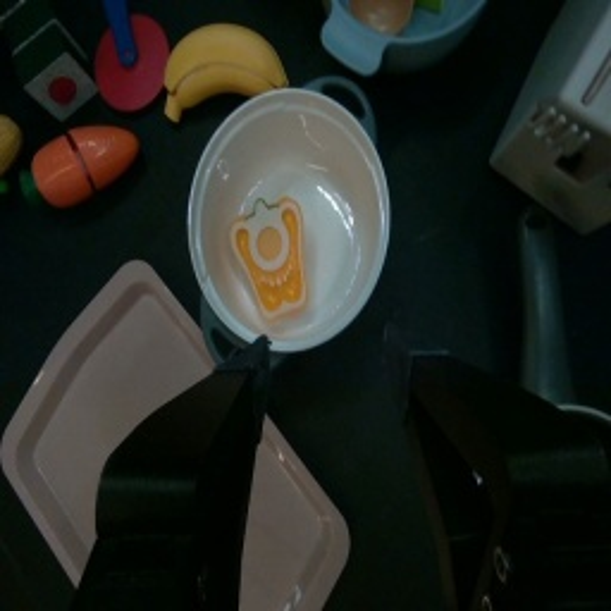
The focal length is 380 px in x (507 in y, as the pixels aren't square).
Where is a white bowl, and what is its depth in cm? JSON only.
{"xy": [301, 144], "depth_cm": 23.5}
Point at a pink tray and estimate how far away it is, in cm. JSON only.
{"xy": [134, 349], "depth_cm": 25.5}
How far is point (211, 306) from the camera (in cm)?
20.2
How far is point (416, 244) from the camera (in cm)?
25.1
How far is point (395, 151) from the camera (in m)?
0.260
